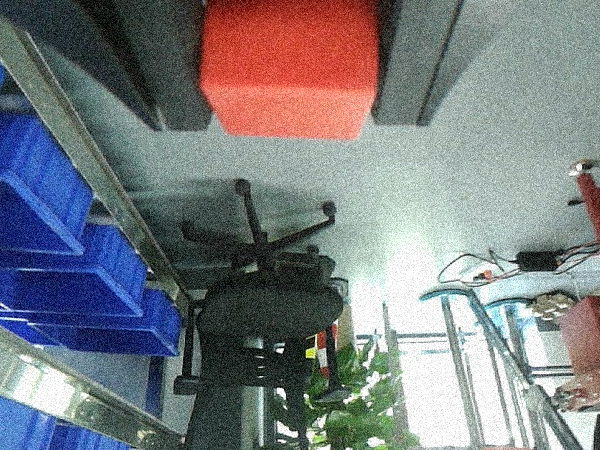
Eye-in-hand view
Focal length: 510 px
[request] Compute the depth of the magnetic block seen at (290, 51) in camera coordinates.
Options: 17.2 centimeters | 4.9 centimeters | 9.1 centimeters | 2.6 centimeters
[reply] 9.1 centimeters
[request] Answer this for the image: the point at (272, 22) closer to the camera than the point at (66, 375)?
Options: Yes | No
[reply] Yes
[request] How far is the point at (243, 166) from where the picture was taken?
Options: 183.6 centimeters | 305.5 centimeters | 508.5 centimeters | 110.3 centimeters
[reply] 183.6 centimeters
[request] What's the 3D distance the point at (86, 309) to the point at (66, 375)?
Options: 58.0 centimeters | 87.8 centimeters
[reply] 58.0 centimeters
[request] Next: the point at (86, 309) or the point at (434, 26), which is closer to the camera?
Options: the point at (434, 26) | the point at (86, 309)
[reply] the point at (434, 26)
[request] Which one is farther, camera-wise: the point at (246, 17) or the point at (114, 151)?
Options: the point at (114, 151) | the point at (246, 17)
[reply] the point at (114, 151)
